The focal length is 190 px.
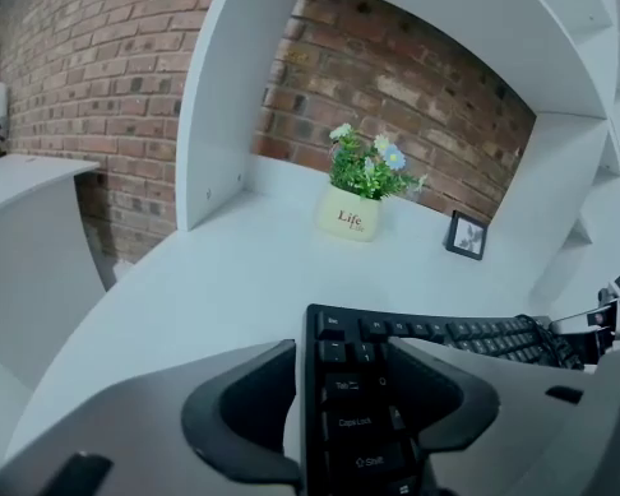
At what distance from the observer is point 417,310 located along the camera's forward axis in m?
0.209

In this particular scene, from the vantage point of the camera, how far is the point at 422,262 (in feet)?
1.096

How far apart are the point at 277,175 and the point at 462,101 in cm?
53.6

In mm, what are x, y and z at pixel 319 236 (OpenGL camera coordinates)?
(15, 19, -313)

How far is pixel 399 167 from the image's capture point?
0.750 ft

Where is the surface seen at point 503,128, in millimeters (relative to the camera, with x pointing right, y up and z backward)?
(583, 378, -354)

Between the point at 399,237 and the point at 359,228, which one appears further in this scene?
the point at 399,237

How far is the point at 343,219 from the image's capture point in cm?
30.7

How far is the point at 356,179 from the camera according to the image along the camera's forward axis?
0.277m

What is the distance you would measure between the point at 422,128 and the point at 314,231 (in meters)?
0.409

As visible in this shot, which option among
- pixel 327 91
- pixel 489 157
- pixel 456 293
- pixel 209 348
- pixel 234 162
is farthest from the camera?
pixel 489 157

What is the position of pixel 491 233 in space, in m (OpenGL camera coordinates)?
(0.543, 0.040, -0.427)

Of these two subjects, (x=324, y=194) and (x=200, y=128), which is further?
(x=324, y=194)

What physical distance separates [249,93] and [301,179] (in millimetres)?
196

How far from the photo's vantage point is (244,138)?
32.4cm

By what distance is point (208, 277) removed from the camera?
0.182 metres

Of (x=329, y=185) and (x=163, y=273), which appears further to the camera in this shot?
(x=329, y=185)

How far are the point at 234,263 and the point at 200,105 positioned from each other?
0.575 ft

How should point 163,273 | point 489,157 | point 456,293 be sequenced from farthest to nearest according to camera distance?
point 489,157 → point 456,293 → point 163,273

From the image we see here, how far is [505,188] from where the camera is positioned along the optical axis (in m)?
0.448

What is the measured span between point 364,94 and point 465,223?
0.437m

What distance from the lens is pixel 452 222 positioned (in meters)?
0.433

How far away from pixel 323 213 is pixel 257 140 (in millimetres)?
284
